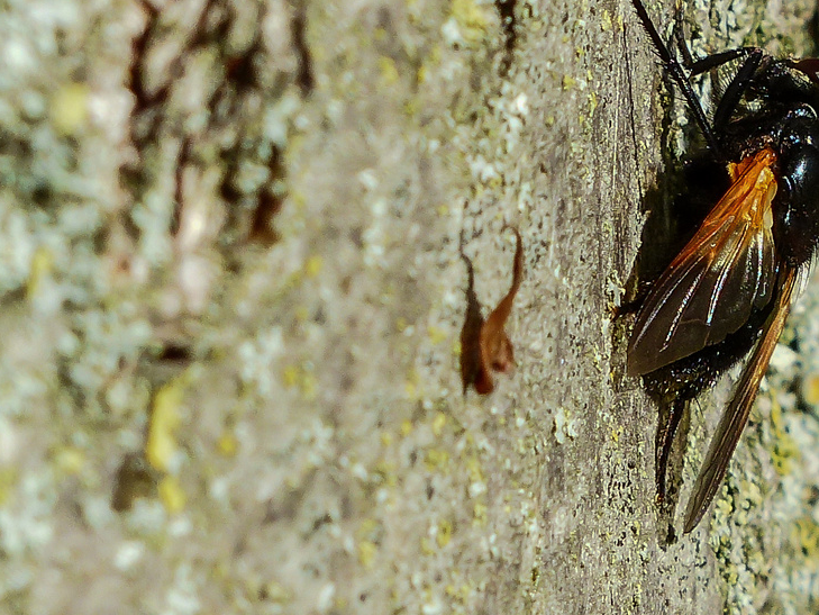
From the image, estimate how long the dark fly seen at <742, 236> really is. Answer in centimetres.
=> 1.5 centimetres
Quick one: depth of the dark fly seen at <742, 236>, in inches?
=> 2.1 inches
